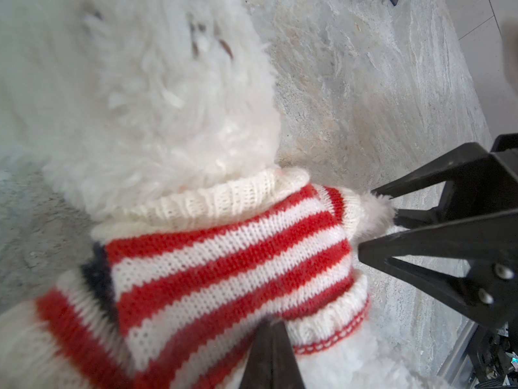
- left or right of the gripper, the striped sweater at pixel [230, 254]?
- left
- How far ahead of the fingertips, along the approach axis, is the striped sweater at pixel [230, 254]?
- 0.008 meters
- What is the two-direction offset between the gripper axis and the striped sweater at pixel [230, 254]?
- left 0.015 meters and up 0.033 meters
